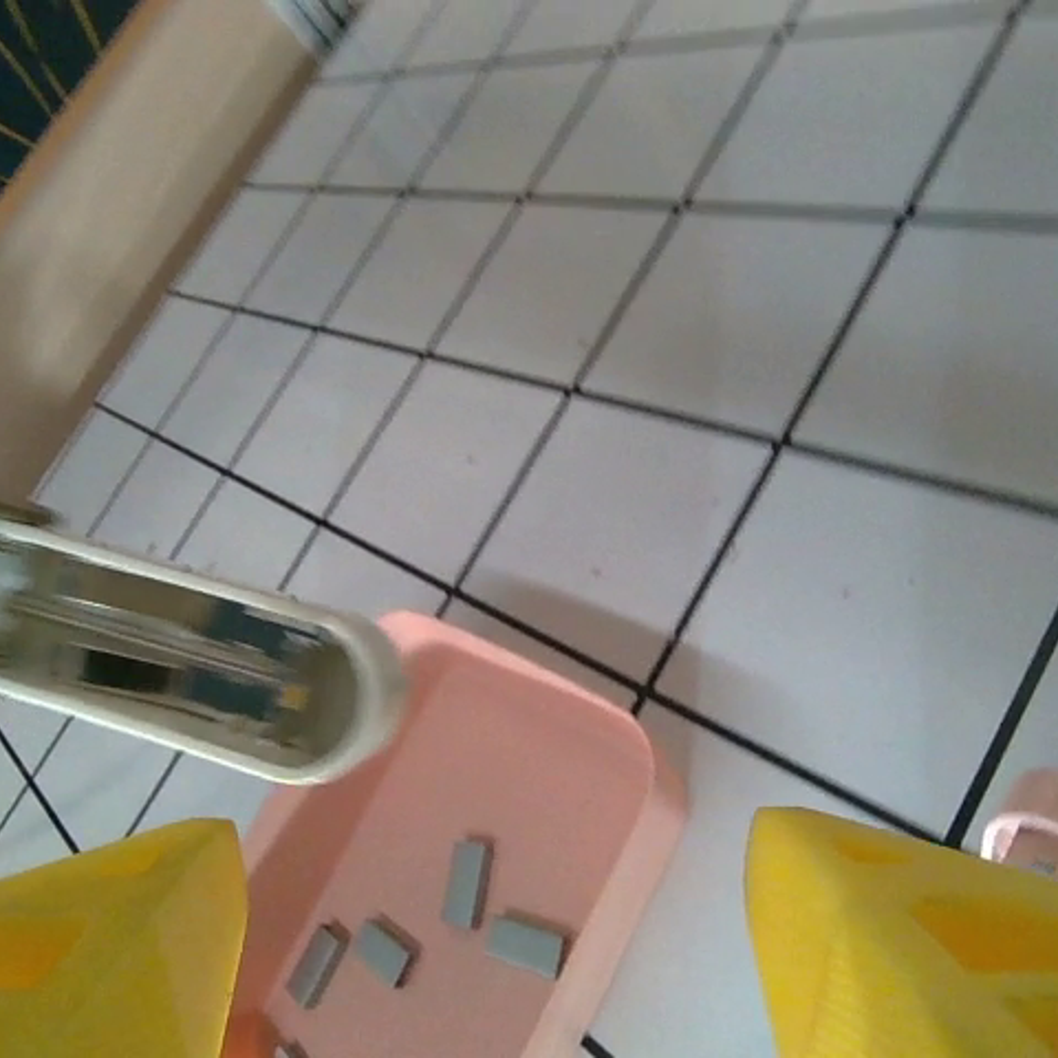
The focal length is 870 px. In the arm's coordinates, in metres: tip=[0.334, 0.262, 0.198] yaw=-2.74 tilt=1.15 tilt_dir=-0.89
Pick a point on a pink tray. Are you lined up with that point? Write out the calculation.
Pink tray: pixel (508, 754)
Where the gripper would land, going straight down: (867, 1018)
Offset right in the picture ≈ -0.100 m
Offset up in the picture ≈ 0.090 m
Picture right, in the arm's axes = (cos(yaw), sin(yaw)) = (cos(-2.74), sin(-2.74)) = (-0.920, -0.391)
Picture up, in the arm's axes = (-sin(yaw), cos(yaw)) = (0.391, -0.920)
Move = offset right · picture right + offset up · picture up = -0.100 · (-0.920, -0.391) + 0.090 · (0.391, -0.920) = (0.127, -0.044) m
Goal = tip + move = (0.334, 0.262) + (0.127, -0.044) = (0.461, 0.218) m
Length of the move = √(0.127² + (-0.044)²) = 0.134 m
Lined up (within 0.02 m)? 0.134 ≥ 0.02, so no
